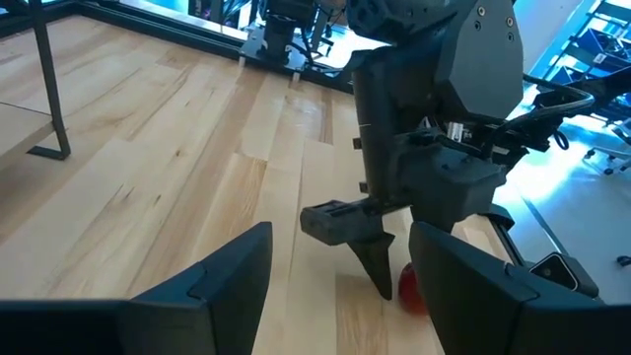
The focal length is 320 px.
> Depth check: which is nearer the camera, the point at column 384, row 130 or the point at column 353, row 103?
point at column 384, row 130
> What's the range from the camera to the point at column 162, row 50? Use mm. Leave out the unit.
579
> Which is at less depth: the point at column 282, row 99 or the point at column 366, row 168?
point at column 366, row 168
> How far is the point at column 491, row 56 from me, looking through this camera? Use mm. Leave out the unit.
201
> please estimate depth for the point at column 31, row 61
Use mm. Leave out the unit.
433
